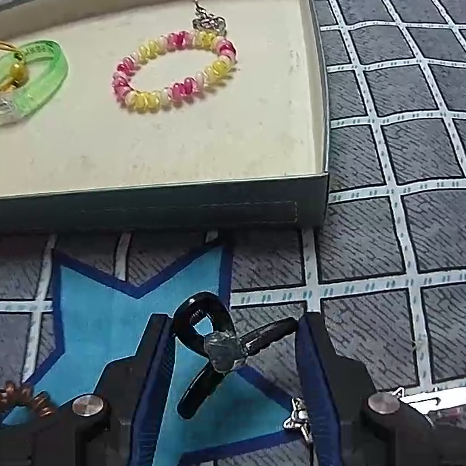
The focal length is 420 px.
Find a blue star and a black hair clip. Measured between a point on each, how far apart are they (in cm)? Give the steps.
Blue star: pixel (102, 314), depth ~ 16.3 cm
Black hair clip: pixel (227, 351), depth ~ 11.2 cm
Difference across the image ~ 5.2 cm
Depth difference = 16.3 - 11.2 = 5.1 cm
Total distance = sqrt(difference across the image**2 + depth difference**2) = sqrt(5.2**2 + 5.1**2) = 7.3 cm
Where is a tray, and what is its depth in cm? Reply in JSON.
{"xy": [238, 158], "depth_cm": 19.1}
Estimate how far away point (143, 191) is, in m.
0.15
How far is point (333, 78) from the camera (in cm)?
21.3
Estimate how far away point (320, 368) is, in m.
0.09
